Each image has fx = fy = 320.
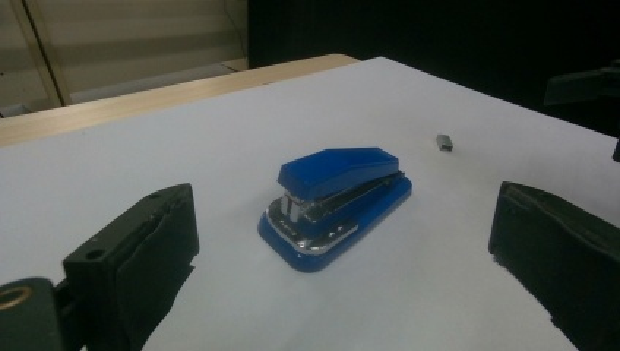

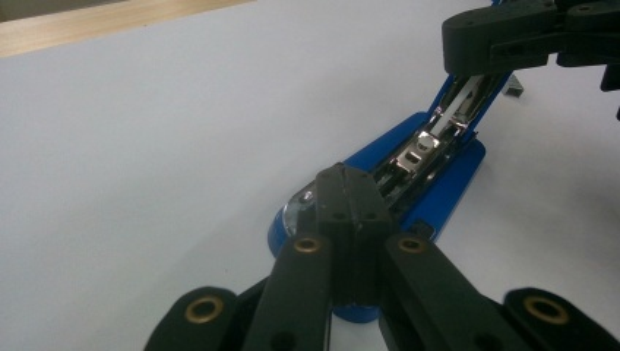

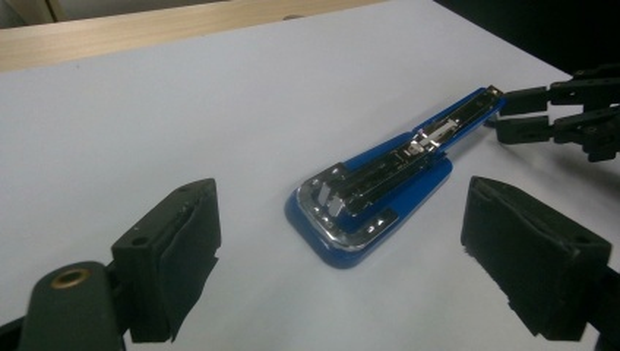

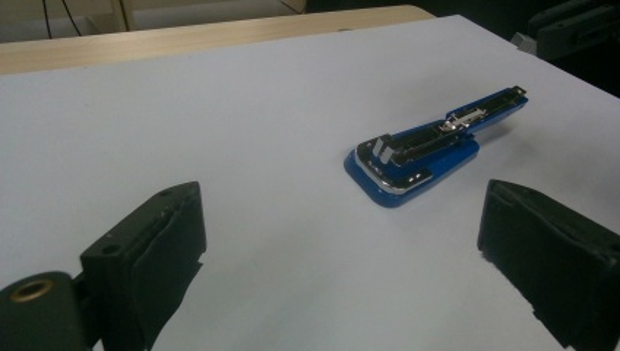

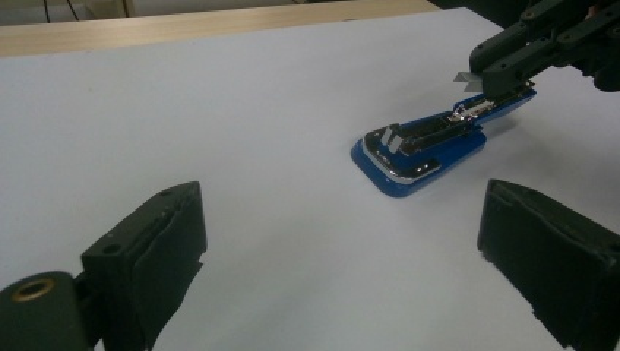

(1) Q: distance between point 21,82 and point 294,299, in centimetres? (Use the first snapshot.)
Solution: 137.2
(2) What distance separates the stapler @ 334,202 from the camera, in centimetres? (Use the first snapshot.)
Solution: 21.6
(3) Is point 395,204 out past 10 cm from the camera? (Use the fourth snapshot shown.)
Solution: Yes.
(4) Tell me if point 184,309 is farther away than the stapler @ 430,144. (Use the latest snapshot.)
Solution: No.
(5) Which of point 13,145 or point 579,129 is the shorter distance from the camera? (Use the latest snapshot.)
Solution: point 13,145
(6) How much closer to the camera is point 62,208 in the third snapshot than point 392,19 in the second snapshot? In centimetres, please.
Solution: 15.9
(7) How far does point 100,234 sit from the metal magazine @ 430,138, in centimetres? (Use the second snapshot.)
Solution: 15.0
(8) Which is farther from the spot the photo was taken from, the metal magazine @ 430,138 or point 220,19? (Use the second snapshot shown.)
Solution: point 220,19
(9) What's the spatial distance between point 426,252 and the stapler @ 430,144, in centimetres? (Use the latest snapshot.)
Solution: 8.5
